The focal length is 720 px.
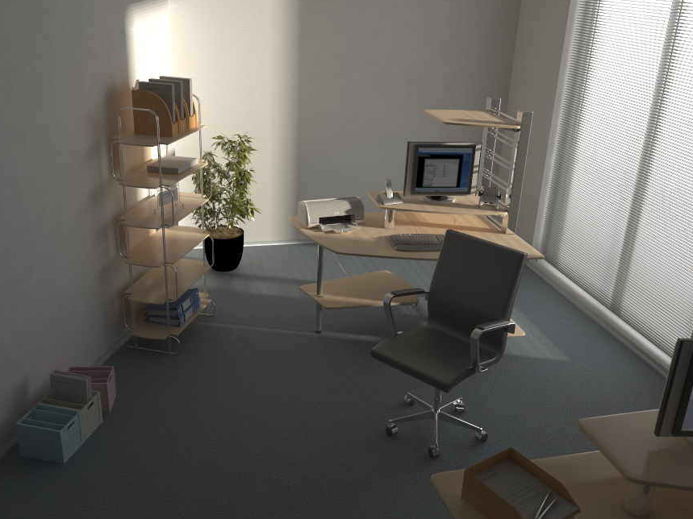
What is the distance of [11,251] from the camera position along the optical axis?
11.6 ft

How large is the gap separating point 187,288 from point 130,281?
0.36 m

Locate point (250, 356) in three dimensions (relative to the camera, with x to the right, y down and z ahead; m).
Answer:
(-0.62, 0.63, 4.64)

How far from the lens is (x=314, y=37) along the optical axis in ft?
19.3

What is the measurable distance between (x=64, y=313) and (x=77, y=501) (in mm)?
1129

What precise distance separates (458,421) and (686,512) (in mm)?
1612

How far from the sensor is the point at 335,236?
15.3 feet

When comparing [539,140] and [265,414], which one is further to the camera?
[539,140]

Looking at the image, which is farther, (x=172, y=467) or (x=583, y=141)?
(x=583, y=141)

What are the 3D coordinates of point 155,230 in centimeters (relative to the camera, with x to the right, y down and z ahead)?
(-130, -20, 487)

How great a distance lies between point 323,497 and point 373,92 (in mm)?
3793

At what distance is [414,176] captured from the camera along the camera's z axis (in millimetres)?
4829

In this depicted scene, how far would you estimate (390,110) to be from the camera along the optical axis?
20.6 feet

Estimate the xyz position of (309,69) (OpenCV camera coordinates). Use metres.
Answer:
(-0.31, -1.59, 5.98)

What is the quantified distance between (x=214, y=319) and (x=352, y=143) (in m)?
2.14

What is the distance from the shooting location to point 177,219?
4.40 m

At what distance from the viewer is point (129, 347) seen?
467cm

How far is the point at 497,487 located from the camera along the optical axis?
7.75 ft

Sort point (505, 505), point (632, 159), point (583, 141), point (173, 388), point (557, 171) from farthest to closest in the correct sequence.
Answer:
1. point (557, 171)
2. point (583, 141)
3. point (632, 159)
4. point (173, 388)
5. point (505, 505)

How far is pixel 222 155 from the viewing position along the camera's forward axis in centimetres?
608

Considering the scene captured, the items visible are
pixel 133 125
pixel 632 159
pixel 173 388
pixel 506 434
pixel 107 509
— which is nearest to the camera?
pixel 107 509

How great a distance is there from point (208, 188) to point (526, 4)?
314 centimetres

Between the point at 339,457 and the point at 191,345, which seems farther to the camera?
the point at 191,345
